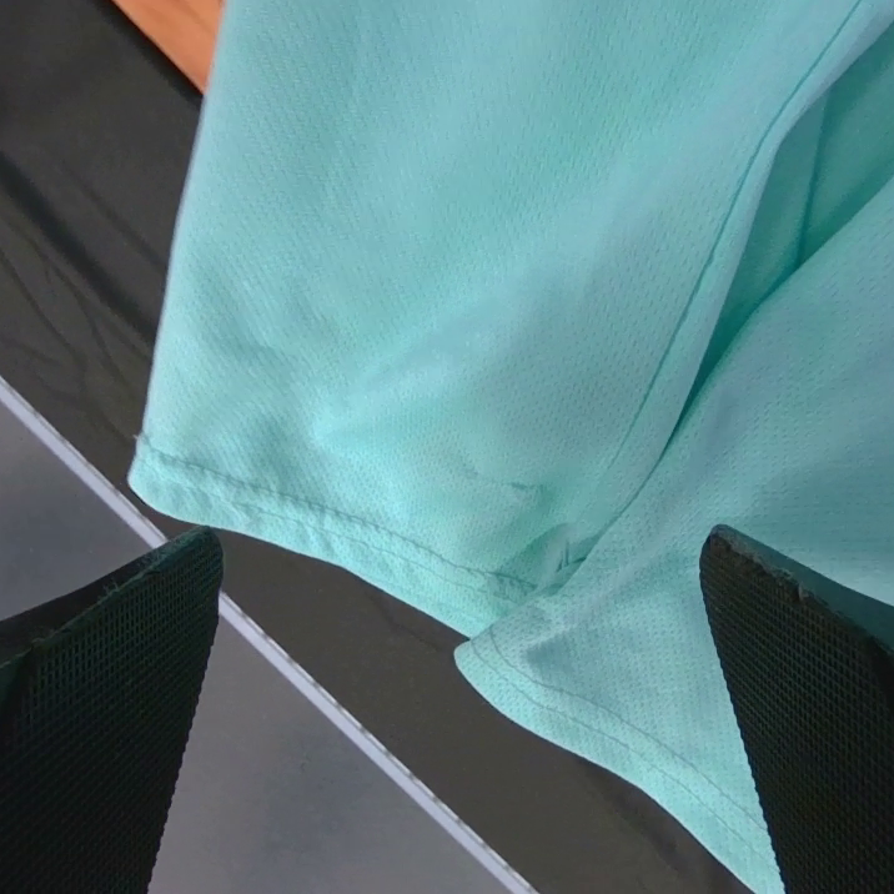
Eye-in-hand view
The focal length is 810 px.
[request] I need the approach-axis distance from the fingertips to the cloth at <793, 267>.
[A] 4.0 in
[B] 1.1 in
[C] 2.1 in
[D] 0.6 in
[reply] B
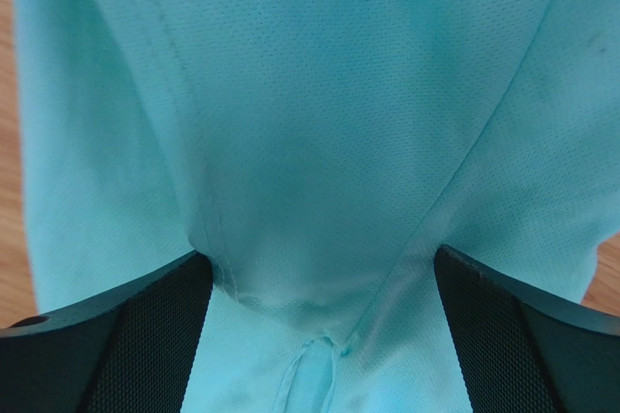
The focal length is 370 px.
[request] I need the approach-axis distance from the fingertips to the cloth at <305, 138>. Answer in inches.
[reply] 0.8 in
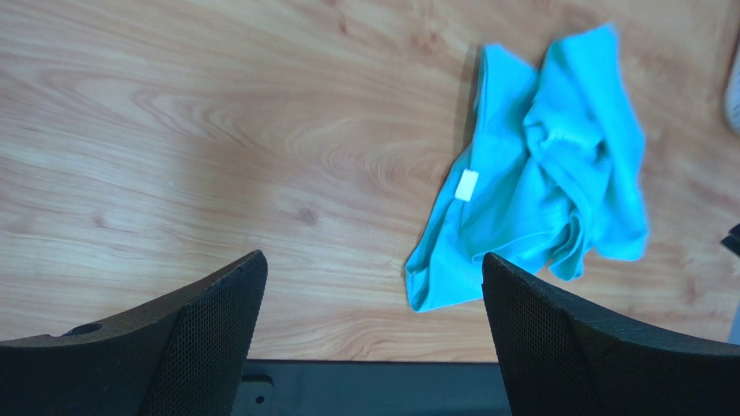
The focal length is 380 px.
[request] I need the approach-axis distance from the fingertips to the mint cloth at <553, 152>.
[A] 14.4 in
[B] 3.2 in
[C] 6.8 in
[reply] C
